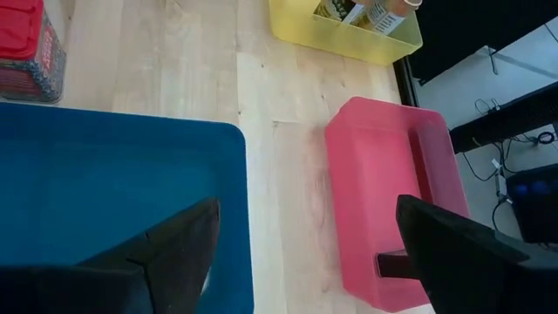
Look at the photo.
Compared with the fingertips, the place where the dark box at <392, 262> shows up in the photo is lower.
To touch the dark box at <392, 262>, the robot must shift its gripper 13.1cm right, 19.6cm down and 19.5cm forward.
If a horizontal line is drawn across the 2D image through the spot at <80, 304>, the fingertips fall above it.
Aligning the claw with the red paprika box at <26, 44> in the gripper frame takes 20.5cm left and 6.2cm up.
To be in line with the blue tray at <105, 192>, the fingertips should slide 18.4cm left.
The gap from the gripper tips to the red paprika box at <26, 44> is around 25.3cm.
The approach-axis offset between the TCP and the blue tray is 15.2cm.
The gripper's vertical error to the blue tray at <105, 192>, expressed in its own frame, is 7.4cm down.
